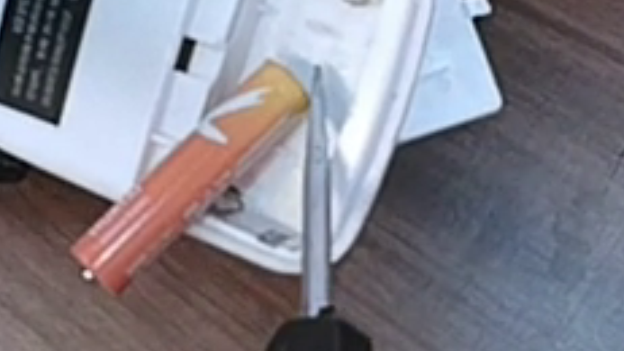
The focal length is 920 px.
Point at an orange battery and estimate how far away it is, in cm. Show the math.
Pixel: (241, 128)
Edges: (89, 275), (295, 76)
Apparent span = √((295 − 89)² + (275 − 76)²) = 286 px
Physical span ≈ 4.3 cm
Distance from the camera = focal length × physical span / apparent span = 920 × 4.3 / 286 = 13.8 cm
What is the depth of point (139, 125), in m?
0.142
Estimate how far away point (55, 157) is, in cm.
14.8
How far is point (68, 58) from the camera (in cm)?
14.5
